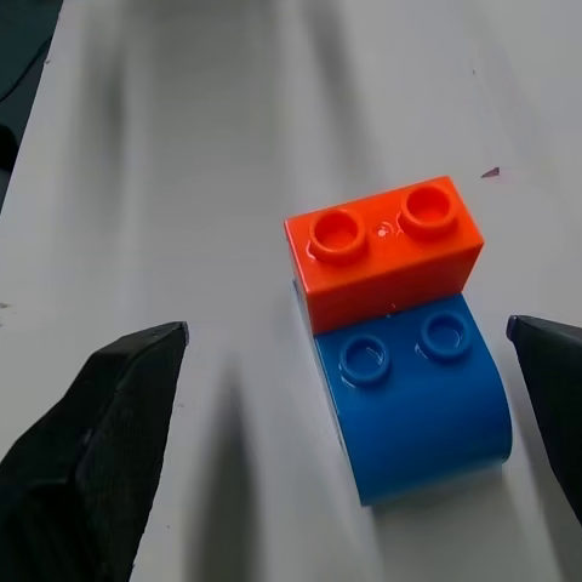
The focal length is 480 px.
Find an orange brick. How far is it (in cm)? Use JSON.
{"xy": [384, 254], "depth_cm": 8.9}
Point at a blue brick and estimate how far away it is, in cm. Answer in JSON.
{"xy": [414, 384], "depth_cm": 9.3}
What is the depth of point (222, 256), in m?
0.147
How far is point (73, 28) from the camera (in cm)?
20.6
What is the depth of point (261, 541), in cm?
11.1
